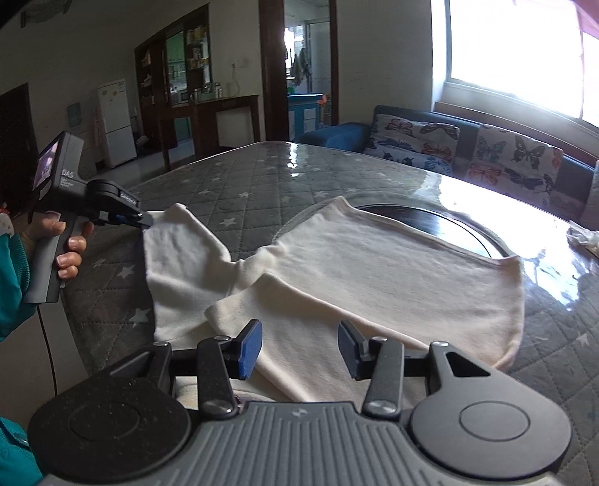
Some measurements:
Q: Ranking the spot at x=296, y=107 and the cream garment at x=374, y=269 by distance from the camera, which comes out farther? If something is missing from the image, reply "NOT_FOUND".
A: the spot at x=296, y=107
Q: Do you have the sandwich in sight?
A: no
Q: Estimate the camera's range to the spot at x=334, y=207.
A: approximately 394 millimeters
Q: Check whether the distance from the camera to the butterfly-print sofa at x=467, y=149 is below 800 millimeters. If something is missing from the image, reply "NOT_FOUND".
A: no
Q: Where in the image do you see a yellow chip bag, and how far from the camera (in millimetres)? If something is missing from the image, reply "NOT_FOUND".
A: NOT_FOUND
